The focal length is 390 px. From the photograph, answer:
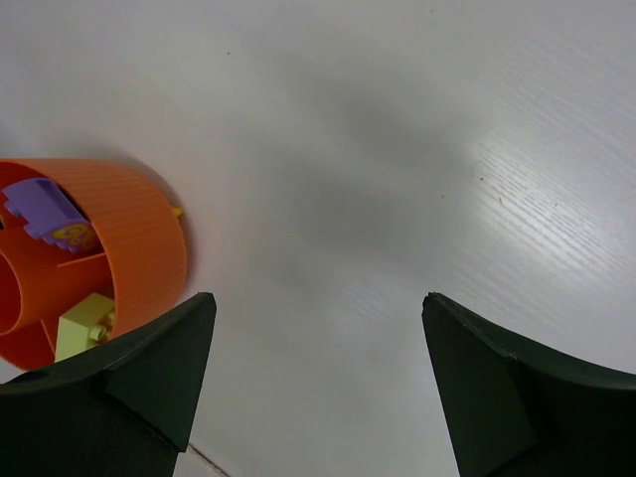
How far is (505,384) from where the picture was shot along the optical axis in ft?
0.273

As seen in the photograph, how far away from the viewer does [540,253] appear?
0.818ft

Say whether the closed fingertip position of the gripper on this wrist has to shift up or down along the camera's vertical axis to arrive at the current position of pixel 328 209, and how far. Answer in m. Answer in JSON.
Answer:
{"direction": "up", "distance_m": 0.046}

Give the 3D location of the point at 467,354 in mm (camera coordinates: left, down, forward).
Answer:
(-38, 30, 105)

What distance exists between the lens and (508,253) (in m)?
0.255

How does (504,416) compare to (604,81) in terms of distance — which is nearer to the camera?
(504,416)

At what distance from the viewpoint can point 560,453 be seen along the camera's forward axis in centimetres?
6.5

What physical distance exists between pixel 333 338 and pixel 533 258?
152 mm

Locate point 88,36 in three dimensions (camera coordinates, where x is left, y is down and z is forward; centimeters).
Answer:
(18.8, -16.4, 30.7)

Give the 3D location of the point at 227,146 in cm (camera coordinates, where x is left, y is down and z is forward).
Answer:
(7.4, -7.3, 29.4)

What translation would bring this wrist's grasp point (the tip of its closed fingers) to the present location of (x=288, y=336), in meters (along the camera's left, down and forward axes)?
(0.027, 0.053, 0.165)

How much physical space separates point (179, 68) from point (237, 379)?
10.06 inches

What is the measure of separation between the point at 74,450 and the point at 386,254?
23.1cm

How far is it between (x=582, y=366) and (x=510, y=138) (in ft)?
0.646

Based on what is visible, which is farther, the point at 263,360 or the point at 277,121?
the point at 263,360

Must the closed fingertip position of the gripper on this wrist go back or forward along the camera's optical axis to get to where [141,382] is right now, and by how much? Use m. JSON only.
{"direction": "back", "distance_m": 0.061}

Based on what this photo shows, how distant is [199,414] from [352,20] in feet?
1.142

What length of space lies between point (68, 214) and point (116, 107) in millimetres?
139

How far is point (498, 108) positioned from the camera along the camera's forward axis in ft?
0.784

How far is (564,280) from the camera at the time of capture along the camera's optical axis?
0.249m

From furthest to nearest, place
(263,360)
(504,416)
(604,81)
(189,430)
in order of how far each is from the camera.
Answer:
(263,360)
(604,81)
(189,430)
(504,416)

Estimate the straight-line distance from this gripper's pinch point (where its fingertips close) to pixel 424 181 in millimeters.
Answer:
145

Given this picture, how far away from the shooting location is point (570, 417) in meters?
0.062

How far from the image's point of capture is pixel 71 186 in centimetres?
23.2

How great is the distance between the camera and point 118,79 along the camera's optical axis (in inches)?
12.11

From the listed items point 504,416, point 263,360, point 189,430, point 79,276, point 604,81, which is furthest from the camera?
point 263,360

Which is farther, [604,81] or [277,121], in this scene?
[277,121]
